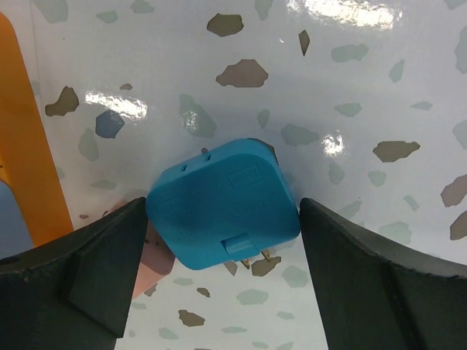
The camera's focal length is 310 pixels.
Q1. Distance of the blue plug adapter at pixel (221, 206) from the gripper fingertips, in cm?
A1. 1.2 centimeters

